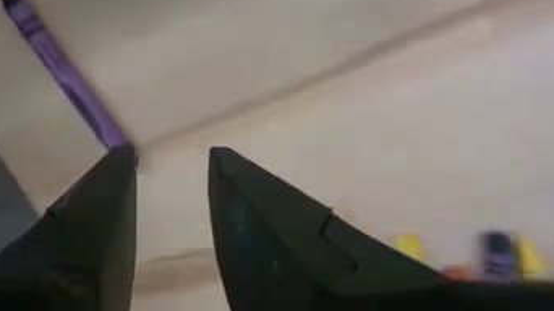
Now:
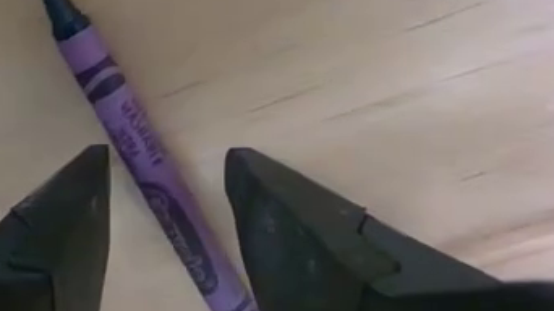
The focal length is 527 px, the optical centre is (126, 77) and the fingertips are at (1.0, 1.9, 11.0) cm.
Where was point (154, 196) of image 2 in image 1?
[68, 90]
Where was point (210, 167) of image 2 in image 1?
[101, 75]
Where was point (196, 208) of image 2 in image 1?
[95, 98]
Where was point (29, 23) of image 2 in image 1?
out of view
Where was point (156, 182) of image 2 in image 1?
[67, 82]
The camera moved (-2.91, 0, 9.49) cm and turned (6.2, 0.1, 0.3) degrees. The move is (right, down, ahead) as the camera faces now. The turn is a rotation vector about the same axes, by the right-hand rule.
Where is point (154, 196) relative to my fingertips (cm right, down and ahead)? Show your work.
Same point in image 1: (68, 90)
Lens distortion: small
With the camera's turn undone = (68, 90) rotated by (-6.2, -0.1, -0.3) degrees = (67, 148)
Disparity in x = 67 - 154 = -87 px
Pixels from centre = 67 - 126 = -59 px
Depth = (focal length * move right - pixels from centre * move ahead) / disparity = (527 * (-2.91) - (-59) * 9.49) / (-87) = (-1533.57 - (-559.91)) / (-87) = -973.66 / (-87) = 11.2 cm
Right of the camera = (x - centre x) * depth / focal length = (154 - 126) * 11.2 / 527 = 0.6 cm
Down from the camera = (y - centre y) * depth / focal length = (196 - 77) * 11.2 / 527 = 2.5 cm
Offset = (right, down, depth) - fingertips = (0.6, 2.5, 11.2) - (1.0, 1.9, 11.0) = (-0.4, 0.6, 0.2) cm
Between the fingers? yes
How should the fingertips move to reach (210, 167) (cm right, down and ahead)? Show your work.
Same point in image 1: (101, 75)
Lens distortion: small
With the camera's turn undone = (101, 75) rotated by (-6.2, -0.1, -0.3) degrees = (100, 132)
Disparity in x = 100 - 210 = -110 px
Pixels from centre = 100 - 126 = -26 px
Depth = (focal length * move right - pixels from centre * move ahead) / disparity = (527 * (-2.91) - (-26) * 9.49) / (-110) = (-1533.57 - (-246.74)) / (-110) = -1286.83 / (-110) = 11.7 cm
Right of the camera = (x - centre x) * depth / focal length = (210 - 126) * 11.7 / 527 = 1.9 cm
Down from the camera = (y - centre y) * depth / focal length = (167 - 77) * 11.7 / 527 = 2.0 cm
Offset = (right, down, depth) - fingertips = (1.9, 2.0, 11.7) - (1.0, 1.9, 11.0) = (0.9, 0.1, 0.7) cm
Between the fingers? maybe
